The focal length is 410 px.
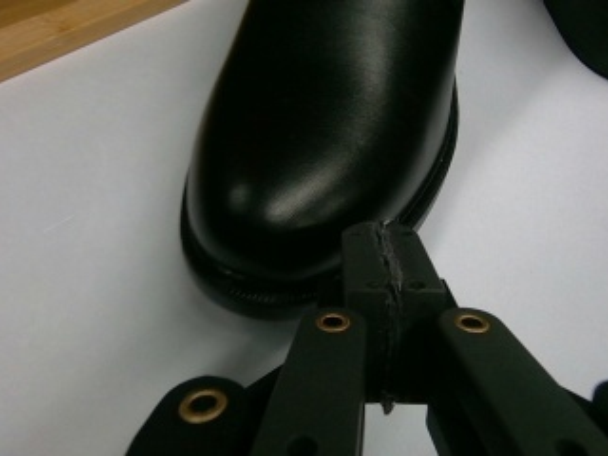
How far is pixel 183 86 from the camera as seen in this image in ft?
0.687

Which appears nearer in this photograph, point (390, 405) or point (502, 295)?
point (390, 405)

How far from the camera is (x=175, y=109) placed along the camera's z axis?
20.1 cm

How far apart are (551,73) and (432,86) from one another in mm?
138

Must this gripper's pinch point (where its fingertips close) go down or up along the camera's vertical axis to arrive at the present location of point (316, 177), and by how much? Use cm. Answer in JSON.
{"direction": "up", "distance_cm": 2.2}

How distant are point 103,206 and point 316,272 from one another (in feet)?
0.338

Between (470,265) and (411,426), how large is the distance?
70mm

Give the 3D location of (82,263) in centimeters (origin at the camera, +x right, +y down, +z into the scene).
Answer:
(-8.2, 1.3, 16.0)

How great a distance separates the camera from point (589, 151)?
202 mm

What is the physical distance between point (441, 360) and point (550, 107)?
0.684 feet

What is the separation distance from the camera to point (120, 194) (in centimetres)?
17.6

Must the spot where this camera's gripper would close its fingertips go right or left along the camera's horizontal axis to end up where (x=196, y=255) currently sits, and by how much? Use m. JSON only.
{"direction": "left", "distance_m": 0.055}

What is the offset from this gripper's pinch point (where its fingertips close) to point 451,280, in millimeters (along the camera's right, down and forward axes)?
(40, 14, 50)

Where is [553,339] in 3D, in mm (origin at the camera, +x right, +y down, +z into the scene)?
(97, 43, 151)

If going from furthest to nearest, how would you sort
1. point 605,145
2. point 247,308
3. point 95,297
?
point 605,145 > point 95,297 > point 247,308

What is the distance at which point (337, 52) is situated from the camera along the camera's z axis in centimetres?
14.0

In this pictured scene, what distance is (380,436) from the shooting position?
0.127 meters

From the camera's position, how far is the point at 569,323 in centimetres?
15.5

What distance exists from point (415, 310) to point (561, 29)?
0.866 feet

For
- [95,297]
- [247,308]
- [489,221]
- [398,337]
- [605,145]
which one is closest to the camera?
[398,337]

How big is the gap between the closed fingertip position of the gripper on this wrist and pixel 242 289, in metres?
0.041

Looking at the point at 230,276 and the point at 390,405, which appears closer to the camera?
the point at 390,405

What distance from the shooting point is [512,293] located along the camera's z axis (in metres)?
0.160

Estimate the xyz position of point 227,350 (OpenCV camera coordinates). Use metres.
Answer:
(-0.026, 0.043, 0.147)

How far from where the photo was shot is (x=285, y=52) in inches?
5.62

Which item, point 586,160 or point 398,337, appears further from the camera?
point 586,160

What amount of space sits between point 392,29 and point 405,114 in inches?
1.21
